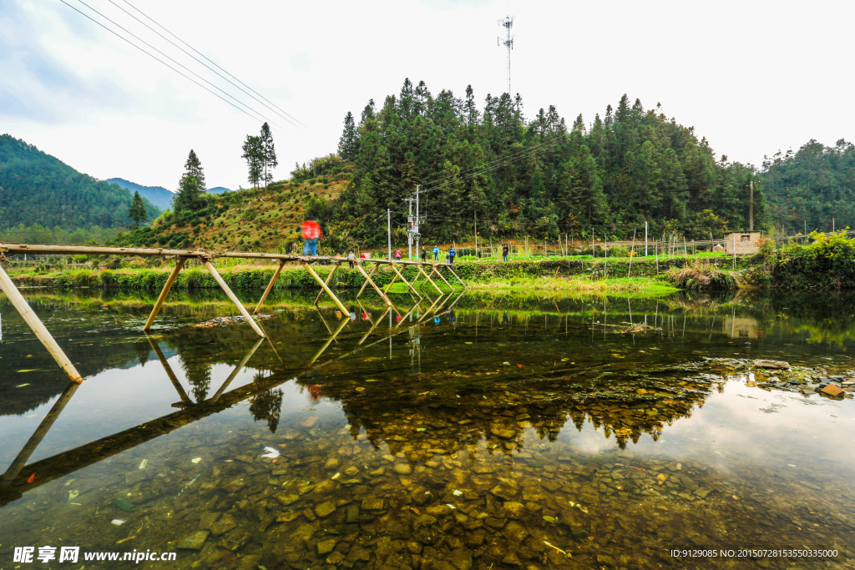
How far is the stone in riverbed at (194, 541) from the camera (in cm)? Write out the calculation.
Edge pixels: (176, 546), (208, 531)
Physical size ≈ 23.0 cm
Apparent size = √((208 − 176)² + (546 − 531)²) = 35 px
Focal length ≈ 340 px
Distance from the camera = focal length × physical size / apparent size = 340 × 23.0 / 35 = 223.4 cm
